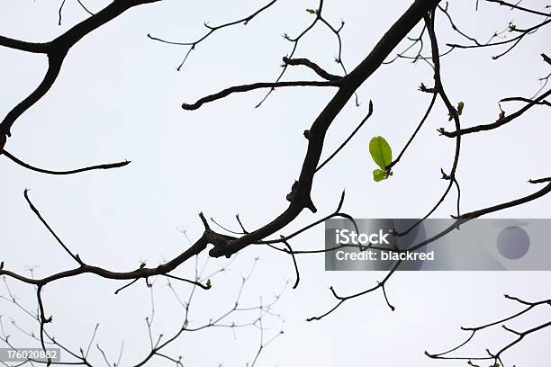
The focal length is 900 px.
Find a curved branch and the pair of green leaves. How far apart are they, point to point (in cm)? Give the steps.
Curved branch: pixel (252, 88), depth: about 187.2 cm
Pair of green leaves: pixel (381, 157), depth: about 237.3 cm
Difference across the image: about 35.0 cm
Depth difference = 237.3 - 187.2 = 50.1 cm
Total distance = sqrt(difference across the image^2 + depth difference^2) = sqrt(35.0^2 + 50.1^2) = 61.1 cm
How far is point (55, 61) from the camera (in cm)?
179.6
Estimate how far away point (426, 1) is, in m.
1.918
